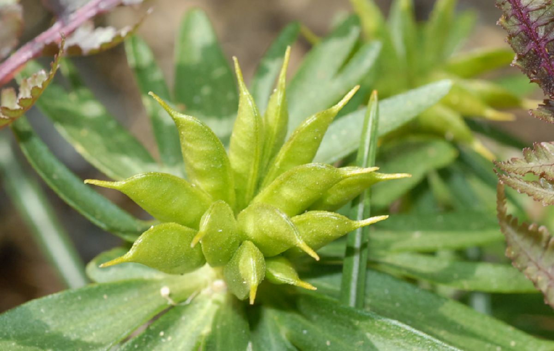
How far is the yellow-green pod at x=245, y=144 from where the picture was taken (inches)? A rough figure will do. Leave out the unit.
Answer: 3
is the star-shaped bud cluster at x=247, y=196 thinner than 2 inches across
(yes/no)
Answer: yes
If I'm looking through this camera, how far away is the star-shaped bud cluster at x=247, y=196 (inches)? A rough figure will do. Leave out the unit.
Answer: 3
